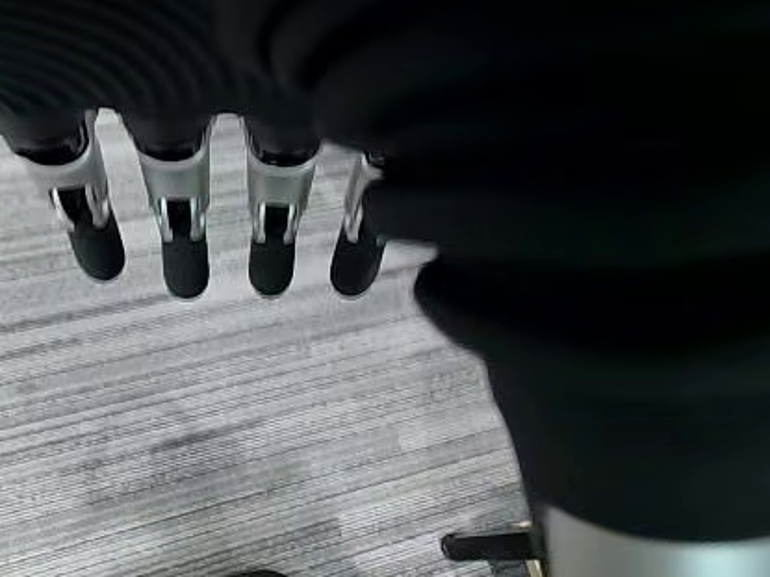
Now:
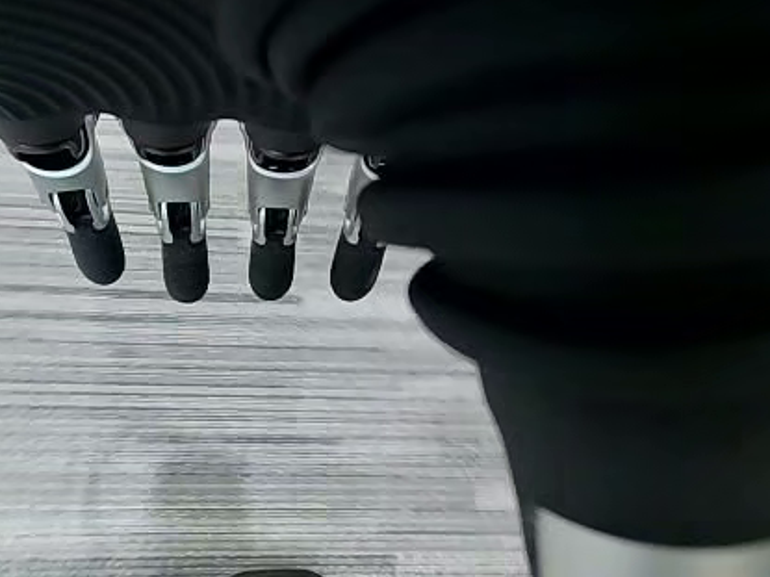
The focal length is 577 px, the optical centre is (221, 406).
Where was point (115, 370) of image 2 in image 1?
[19, 409]
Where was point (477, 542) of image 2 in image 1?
[413, 485]
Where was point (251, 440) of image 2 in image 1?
[174, 445]
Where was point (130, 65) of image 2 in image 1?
on the gripper
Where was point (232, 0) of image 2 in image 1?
on the gripper
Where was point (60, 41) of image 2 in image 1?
on the gripper
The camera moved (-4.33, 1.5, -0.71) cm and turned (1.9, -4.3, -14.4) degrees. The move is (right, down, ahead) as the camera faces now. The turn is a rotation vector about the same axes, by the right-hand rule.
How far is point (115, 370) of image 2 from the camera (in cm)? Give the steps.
Match in image 1: (19, 409)
Lens distortion: small
Without the rotation = (19, 409) rotated by (-1.9, 4.3, 14.4) degrees = (69, 384)
Disparity in x = 69 - 115 = -46 px
Pixels from centre = 69 - 221 = -152 px
Depth = (focal length * move right - pixels from centre * move ahead) / disparity = (577 * (-4.33) - (-152) * (-0.71)) / (-46) = (-2498.41 - 107.92) / (-46) = -2606.33 / (-46) = 56.7 cm
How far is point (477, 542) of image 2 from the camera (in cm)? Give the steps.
Match in image 1: (413, 485)
Lens distortion: small
Without the rotation = (413, 485) rotated by (-1.9, 4.3, 14.4) degrees = (434, 559)
Disparity in x = 434 - 477 = -43 px
Pixels from centre = 434 - 221 = 213 px
Depth = (focal length * move right - pixels from centre * move ahead) / disparity = (577 * (-4.33) - 213 * (-0.71)) / (-43) = (-2498.41 - (-151.23)) / (-43) = -2347.18 / (-43) = 54.6 cm
